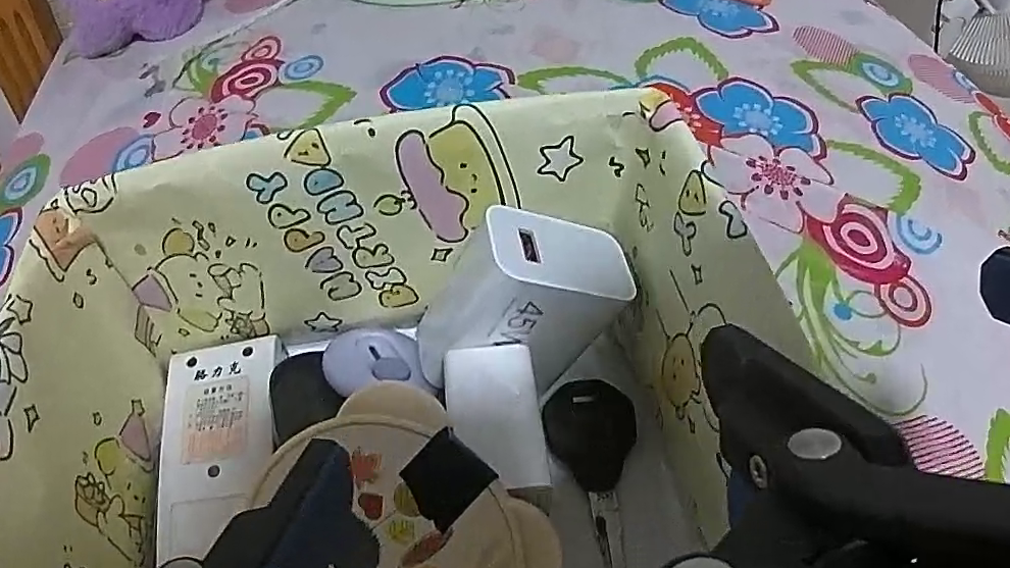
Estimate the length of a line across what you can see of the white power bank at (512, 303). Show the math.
True size ≈ 4.7 cm
Endpoints: (454, 270), (587, 346)
Size in pixels = √((587 - 454)² + (346 - 270)²) = 153 px
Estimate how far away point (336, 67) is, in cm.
36.2
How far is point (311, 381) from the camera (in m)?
0.193
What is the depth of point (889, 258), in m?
0.267
